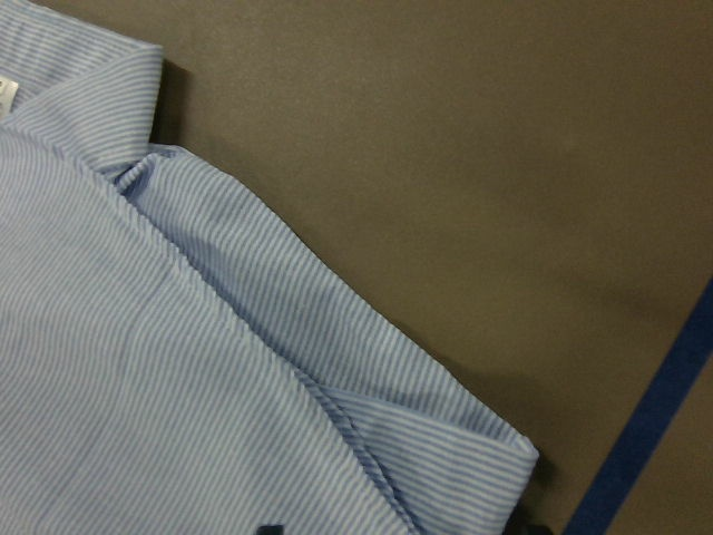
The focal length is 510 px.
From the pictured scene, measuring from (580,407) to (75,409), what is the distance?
18.1 cm

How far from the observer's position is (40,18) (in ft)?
0.753

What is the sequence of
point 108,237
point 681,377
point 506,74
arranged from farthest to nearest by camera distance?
point 108,237, point 506,74, point 681,377

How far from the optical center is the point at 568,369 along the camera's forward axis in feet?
0.529

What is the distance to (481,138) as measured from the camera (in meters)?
0.174

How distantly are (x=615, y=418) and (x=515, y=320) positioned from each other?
0.041 m

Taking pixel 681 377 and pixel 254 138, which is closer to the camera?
pixel 681 377

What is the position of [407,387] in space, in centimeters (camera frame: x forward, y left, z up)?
(17.1, -1.6, -4.0)

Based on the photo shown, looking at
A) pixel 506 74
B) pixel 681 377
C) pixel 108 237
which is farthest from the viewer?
pixel 108 237

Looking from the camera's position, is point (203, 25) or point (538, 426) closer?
point (538, 426)

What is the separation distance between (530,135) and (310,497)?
0.137 metres

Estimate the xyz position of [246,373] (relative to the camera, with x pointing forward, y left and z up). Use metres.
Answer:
(0.173, 0.037, -0.036)

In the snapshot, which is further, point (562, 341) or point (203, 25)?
point (203, 25)

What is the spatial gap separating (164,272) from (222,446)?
0.064m

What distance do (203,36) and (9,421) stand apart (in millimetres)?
172

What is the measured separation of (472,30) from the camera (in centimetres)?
17.8

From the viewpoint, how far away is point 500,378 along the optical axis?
16.7 centimetres

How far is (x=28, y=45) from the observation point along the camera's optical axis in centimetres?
22.9

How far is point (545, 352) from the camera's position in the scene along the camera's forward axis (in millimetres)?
164

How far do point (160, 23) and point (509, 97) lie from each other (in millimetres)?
148

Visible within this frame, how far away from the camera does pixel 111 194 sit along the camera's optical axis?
0.195 meters

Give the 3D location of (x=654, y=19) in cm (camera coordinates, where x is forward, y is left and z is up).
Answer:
(16.2, -9.4, 7.8)

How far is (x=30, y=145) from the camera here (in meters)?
0.211
